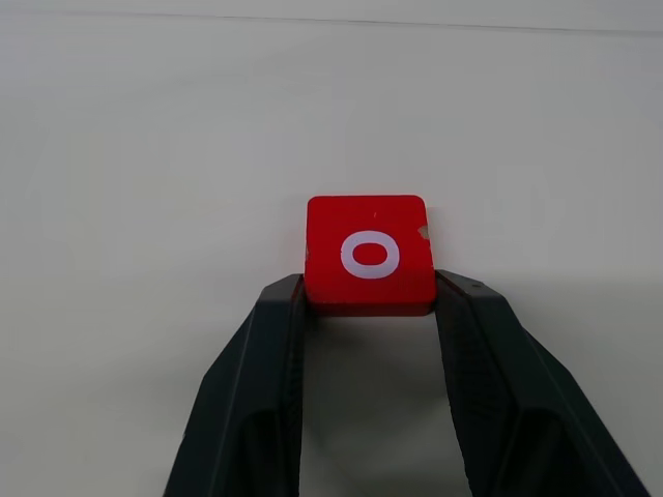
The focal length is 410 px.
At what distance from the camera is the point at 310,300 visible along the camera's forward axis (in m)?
0.090

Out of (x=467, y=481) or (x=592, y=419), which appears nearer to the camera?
(x=592, y=419)

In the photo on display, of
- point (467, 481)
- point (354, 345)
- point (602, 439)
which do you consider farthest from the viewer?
point (354, 345)

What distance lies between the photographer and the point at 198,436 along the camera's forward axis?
0.057m

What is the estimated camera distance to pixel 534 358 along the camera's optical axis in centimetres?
6.4

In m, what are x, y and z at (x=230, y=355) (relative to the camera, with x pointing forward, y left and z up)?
(0.067, 0.016, -0.017)

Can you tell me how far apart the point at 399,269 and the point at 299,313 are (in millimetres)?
27

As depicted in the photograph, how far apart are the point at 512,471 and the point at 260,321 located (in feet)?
0.153

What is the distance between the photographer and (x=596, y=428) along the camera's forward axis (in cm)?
5.8

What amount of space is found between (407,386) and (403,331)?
14mm

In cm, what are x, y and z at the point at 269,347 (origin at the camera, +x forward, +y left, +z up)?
(6.6, 0.9, -1.6)

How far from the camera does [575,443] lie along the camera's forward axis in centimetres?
5.6

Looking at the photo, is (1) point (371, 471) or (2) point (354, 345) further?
(2) point (354, 345)

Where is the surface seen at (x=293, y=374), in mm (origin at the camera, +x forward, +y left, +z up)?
(65, 5, -20)

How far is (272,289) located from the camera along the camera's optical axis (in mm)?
82

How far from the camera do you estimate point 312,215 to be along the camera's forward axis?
10.0 centimetres

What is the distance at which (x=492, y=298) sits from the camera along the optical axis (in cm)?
7.4

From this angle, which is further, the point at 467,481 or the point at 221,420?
the point at 467,481

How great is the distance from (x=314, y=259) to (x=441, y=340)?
3.3cm

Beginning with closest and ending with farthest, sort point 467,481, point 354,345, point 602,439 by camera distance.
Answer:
1. point 602,439
2. point 467,481
3. point 354,345

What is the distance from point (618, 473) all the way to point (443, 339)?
37 millimetres

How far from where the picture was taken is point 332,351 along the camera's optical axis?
10.1 centimetres
